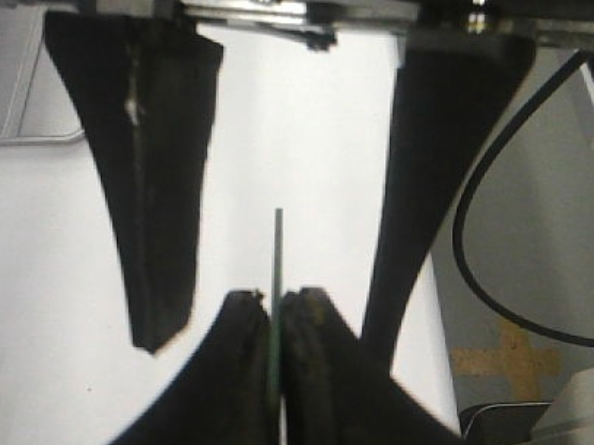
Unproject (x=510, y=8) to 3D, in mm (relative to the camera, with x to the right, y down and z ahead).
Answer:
(37, -37, 125)

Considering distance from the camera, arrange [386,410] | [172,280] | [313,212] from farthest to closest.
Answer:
[313,212] > [172,280] > [386,410]

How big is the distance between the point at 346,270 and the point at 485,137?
0.240m

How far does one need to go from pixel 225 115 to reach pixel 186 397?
1.138 feet

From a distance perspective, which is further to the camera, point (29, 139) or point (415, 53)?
point (29, 139)

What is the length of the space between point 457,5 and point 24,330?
11.62 inches

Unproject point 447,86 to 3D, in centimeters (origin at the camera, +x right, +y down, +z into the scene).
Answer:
(2.7, -2.5, 13.1)

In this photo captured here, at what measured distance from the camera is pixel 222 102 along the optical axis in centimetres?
42.7

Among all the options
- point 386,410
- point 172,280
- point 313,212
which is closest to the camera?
point 386,410

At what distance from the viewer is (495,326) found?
1.161m

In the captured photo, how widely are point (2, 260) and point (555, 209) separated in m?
1.081

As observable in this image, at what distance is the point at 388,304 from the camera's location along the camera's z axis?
14.5cm

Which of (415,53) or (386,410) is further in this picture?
(415,53)

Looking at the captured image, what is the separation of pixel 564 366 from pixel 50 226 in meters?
0.933

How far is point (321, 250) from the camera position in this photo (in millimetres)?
375

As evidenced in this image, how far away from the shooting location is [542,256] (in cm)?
122.3

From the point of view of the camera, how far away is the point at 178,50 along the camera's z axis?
15.2 cm

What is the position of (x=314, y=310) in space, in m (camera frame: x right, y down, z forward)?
(0.003, 0.014, 0.115)

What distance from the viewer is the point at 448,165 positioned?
0.135 m

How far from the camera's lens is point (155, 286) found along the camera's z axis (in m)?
0.156

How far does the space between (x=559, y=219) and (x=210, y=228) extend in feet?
3.309

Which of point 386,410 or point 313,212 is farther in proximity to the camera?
point 313,212

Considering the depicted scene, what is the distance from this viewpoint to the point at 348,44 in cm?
45.0
